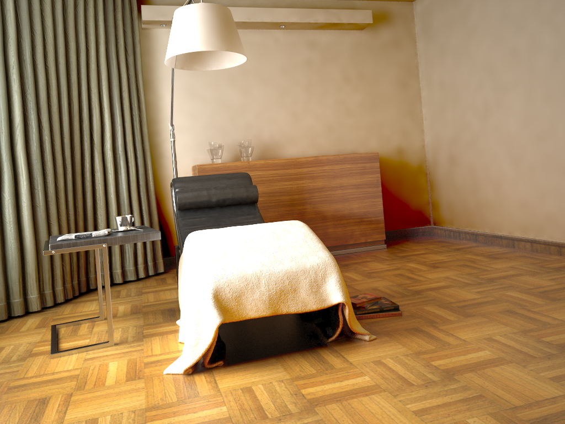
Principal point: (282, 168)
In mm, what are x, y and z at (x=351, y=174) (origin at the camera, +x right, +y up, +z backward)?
(629, -60, -4428)

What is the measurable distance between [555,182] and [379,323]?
208 centimetres

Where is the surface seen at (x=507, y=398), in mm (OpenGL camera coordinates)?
(705, -721, -1528)

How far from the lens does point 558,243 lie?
3602mm

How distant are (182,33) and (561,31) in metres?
2.67

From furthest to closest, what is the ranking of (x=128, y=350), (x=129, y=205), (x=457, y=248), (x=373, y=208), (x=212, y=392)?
(x=373, y=208) > (x=457, y=248) > (x=129, y=205) > (x=128, y=350) > (x=212, y=392)

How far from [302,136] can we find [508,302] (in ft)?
8.67

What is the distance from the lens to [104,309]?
3058 mm

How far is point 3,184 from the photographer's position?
119 inches

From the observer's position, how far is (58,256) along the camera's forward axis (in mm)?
3287

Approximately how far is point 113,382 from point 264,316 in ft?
2.08

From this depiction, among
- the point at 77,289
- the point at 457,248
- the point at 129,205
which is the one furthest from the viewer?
the point at 457,248

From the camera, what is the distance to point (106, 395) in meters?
1.79

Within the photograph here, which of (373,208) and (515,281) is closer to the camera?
(515,281)

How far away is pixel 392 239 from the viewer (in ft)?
16.4

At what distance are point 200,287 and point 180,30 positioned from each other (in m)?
1.33

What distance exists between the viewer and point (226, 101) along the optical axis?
15.0 ft

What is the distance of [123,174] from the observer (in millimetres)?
3880

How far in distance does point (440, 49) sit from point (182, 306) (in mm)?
3675

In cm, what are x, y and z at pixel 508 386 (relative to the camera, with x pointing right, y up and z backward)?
(75, -72, -160)

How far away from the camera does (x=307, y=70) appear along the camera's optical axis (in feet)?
15.8

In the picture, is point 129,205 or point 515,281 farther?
point 129,205

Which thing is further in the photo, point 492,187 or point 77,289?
point 492,187
